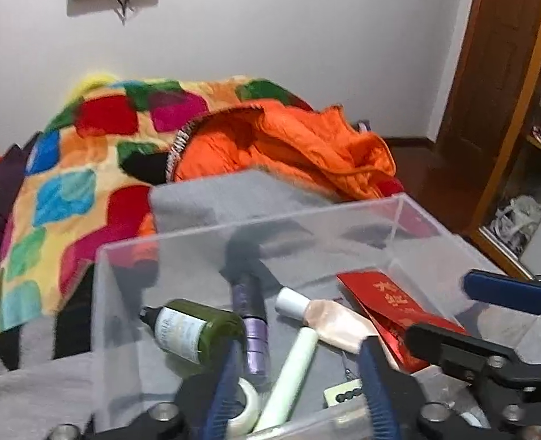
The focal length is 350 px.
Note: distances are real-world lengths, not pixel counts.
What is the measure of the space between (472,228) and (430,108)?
1233 mm

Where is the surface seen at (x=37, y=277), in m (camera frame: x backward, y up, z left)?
(-0.416, -0.072, 0.339)

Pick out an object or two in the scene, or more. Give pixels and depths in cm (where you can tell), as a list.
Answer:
- purple tube [251, 322]
- mahjong tile [343, 393]
- clear plastic bin [244, 232]
- beige bottle [329, 317]: 24.8 cm
- red packet [391, 305]: 25.9 cm
- green bottle [187, 328]: 20.1 cm

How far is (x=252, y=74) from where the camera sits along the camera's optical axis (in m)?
1.706

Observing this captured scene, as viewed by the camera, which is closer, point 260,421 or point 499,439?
point 499,439

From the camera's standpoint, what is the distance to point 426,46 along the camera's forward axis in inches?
76.09

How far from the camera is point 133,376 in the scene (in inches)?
7.91

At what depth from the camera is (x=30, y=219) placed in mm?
516

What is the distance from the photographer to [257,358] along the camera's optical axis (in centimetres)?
21.7

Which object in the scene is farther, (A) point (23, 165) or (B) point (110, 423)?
(A) point (23, 165)

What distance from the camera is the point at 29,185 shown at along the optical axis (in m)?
0.575

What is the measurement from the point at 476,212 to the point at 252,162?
1.297 m

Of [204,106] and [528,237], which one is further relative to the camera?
[528,237]

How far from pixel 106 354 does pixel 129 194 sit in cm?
45.0

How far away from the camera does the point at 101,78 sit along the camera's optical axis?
1.405 metres

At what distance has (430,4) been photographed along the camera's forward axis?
173.5 centimetres

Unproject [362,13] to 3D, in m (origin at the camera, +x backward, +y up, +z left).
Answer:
(-1.671, 1.180, -0.486)

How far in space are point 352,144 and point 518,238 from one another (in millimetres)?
1149
